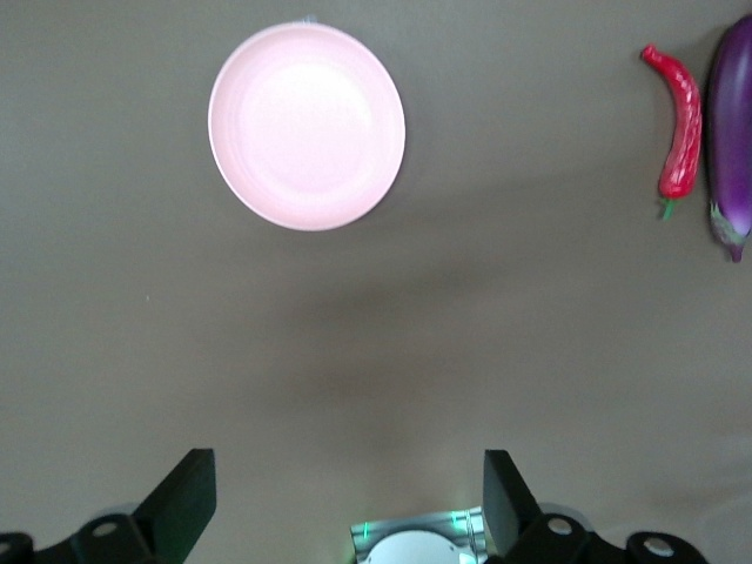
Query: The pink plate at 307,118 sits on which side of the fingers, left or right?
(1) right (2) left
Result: 2
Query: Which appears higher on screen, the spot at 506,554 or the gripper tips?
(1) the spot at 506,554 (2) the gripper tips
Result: 2
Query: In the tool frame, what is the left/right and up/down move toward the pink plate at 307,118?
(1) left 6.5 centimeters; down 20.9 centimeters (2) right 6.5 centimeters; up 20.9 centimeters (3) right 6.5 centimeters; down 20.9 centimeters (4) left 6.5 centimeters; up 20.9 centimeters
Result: 4
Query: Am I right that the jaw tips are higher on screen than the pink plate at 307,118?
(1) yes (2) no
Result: 2
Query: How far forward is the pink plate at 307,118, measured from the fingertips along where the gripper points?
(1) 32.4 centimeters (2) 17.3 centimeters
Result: 1
